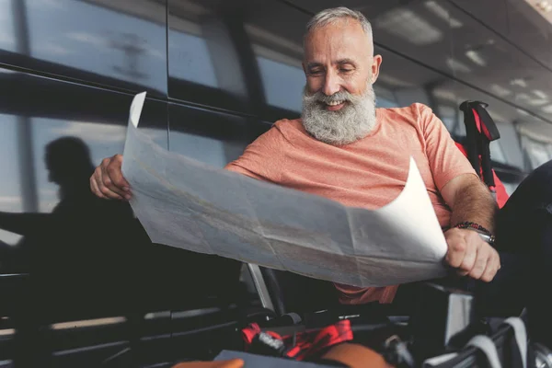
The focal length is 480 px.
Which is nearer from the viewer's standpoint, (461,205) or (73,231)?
(461,205)

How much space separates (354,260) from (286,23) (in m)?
1.93

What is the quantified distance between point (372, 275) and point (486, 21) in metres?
4.11

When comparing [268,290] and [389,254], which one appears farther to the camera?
[268,290]

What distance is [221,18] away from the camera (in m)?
2.07

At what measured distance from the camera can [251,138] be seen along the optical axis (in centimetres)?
213

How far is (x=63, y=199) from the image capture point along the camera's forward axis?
1.47 m

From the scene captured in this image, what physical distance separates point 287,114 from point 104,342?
4.43 feet

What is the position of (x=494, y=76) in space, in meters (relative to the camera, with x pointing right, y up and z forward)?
(1.99, 0.98, 4.35)

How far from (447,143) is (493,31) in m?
3.46

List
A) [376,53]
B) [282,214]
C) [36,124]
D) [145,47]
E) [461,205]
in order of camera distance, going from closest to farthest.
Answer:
[282,214], [461,205], [36,124], [145,47], [376,53]

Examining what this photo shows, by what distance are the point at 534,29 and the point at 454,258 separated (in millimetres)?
5219

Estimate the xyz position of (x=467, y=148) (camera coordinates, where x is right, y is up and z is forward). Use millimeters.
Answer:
(1036, 191, 2574)

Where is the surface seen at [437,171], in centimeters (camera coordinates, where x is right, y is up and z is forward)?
(46, 4, 135)

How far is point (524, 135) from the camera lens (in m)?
4.92

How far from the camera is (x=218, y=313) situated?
1802mm

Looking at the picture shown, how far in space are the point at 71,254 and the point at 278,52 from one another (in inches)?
55.0

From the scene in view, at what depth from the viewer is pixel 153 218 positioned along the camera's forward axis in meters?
0.86

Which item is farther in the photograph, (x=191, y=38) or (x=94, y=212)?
(x=191, y=38)

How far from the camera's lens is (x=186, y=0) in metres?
1.92

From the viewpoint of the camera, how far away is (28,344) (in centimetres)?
132

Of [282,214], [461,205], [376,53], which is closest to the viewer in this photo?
[282,214]

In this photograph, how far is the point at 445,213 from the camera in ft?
4.21
